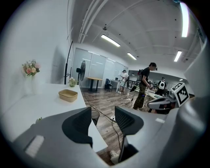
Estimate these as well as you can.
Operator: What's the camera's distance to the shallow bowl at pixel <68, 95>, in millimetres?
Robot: 419
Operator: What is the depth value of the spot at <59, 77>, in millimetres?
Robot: 1306
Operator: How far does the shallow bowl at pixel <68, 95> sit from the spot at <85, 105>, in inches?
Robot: 8.7
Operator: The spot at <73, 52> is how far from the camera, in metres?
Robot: 2.362
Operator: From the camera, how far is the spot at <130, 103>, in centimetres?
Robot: 202.1
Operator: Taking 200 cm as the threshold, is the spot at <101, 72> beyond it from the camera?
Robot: Yes.
